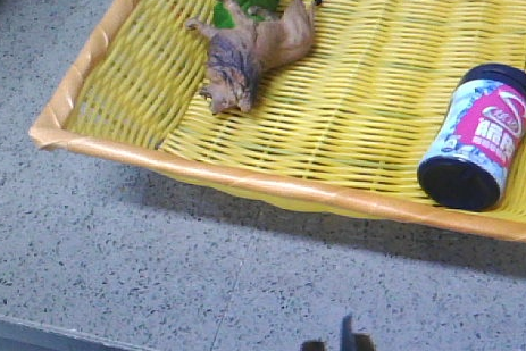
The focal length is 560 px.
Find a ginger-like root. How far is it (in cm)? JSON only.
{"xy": [253, 48], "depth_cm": 35.9}
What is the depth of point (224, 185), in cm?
27.6
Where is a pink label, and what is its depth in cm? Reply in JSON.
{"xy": [493, 125], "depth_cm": 30.6}
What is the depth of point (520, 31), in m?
0.409
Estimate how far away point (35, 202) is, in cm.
34.7
